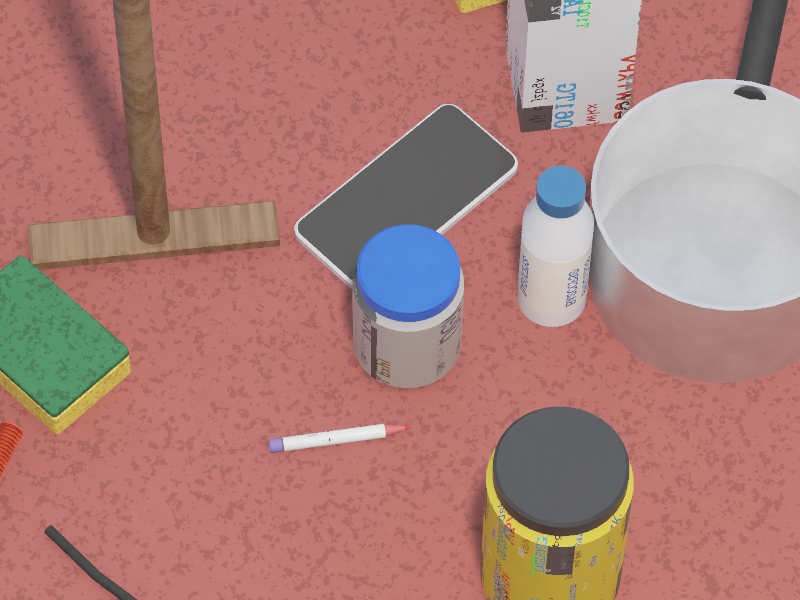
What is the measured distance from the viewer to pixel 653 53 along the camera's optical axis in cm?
237.9

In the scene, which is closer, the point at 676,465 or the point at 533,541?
the point at 533,541

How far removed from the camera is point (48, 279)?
2.253 metres

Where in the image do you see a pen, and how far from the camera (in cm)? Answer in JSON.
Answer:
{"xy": [333, 437], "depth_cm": 222.0}

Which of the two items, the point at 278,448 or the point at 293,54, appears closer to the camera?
the point at 278,448

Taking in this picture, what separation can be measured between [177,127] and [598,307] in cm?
30.7

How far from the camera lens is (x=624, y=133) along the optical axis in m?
2.251

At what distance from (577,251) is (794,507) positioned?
208 millimetres

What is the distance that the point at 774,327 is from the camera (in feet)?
7.209

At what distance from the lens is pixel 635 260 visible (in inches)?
90.25

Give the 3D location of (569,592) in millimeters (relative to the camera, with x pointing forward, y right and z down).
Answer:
(2105, 100, 173)

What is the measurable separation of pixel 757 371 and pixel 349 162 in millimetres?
304

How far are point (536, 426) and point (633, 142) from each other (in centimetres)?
27.6

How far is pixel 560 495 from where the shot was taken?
2.046 meters

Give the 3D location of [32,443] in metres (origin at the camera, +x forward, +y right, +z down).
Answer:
(2.226, -0.229, 0.090)

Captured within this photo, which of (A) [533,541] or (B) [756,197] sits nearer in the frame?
(A) [533,541]

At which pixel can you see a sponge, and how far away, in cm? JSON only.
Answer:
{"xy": [53, 348], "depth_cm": 222.8}

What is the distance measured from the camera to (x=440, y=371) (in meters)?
2.237

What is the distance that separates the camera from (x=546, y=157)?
7.666 ft
